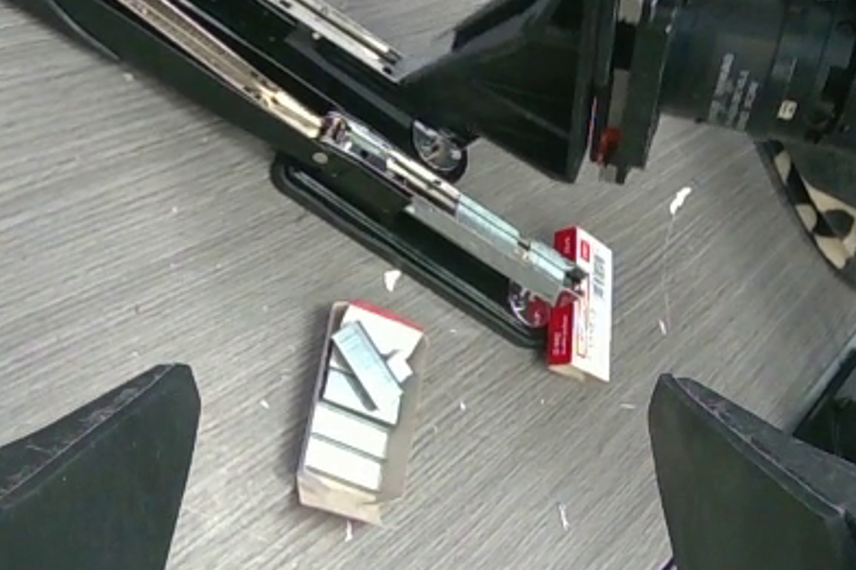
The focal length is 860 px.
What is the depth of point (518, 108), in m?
0.323
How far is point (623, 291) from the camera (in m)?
0.465
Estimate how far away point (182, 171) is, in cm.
31.8
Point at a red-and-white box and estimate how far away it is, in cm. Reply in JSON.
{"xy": [579, 322], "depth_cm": 39.9}
